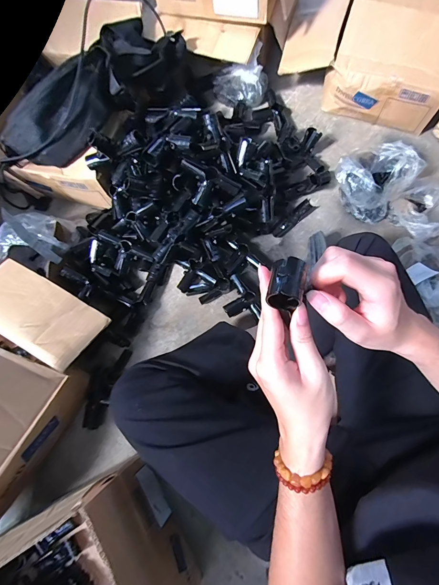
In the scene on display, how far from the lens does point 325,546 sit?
27.4 cm

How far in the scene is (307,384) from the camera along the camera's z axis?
252 millimetres

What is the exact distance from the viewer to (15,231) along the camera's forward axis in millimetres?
675

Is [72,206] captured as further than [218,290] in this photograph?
Yes

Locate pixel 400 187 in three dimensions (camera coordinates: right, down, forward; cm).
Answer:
(41.8, -24.1, 68.8)

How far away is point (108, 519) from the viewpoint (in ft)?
1.39

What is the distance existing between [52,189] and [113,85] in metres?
0.28

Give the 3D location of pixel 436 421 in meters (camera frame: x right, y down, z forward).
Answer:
(0.298, 0.178, 0.394)

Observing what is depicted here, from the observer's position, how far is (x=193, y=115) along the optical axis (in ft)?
2.16

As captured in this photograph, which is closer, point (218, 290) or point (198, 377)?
point (198, 377)

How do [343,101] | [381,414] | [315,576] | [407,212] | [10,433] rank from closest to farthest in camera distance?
[315,576] < [381,414] < [10,433] < [407,212] < [343,101]

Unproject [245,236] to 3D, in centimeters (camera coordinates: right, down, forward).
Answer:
(6.6, -13.6, 76.2)

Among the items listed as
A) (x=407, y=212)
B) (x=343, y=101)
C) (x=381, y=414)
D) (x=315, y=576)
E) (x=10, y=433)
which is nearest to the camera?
(x=315, y=576)

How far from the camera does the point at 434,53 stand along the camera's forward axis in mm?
662

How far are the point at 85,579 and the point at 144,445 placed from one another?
298 millimetres

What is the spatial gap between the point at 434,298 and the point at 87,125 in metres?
0.80

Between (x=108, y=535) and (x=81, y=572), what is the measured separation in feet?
0.69

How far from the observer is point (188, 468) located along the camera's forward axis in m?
0.42

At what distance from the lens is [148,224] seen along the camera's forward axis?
70.5 cm

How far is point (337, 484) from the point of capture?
0.34 m

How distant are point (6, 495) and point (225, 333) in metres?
0.48

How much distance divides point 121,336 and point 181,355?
8.90 inches

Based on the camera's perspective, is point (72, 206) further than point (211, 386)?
Yes
